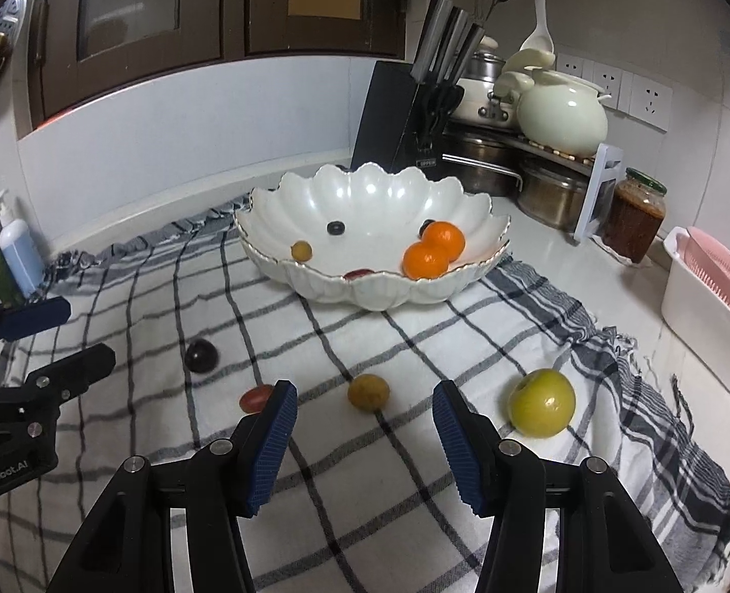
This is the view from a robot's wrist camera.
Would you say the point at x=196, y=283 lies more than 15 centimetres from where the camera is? yes
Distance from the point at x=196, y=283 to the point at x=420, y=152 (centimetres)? 36.1 centimetres
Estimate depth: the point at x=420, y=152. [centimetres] 43.5 centimetres
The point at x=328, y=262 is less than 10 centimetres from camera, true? no
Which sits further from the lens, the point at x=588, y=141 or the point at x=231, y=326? the point at x=588, y=141
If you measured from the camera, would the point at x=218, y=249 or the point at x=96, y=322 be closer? the point at x=96, y=322
